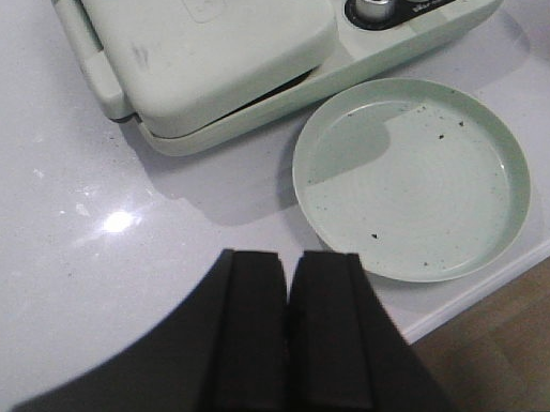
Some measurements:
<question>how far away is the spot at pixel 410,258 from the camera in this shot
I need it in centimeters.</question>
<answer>Around 40.0 cm.</answer>
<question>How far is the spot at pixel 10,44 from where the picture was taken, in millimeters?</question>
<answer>Around 523 mm.</answer>
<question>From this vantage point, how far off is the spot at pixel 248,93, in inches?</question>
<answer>Around 15.0 in.</answer>
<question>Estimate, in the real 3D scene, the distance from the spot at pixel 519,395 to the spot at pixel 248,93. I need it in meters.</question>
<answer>Around 1.003 m.</answer>
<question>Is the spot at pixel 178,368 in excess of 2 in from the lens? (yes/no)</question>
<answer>Yes.</answer>
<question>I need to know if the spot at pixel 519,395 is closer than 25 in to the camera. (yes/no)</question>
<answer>No.</answer>
